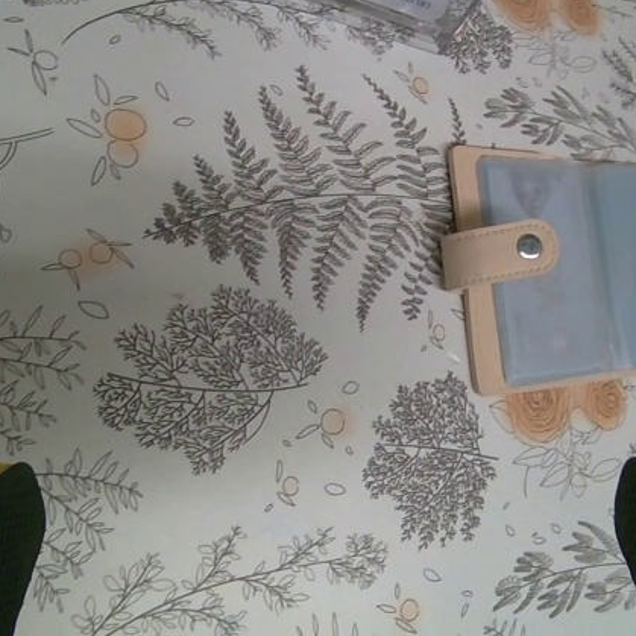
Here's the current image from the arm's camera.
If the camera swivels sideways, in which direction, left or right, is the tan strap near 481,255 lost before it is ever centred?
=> left
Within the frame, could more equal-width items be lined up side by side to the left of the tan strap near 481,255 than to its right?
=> yes
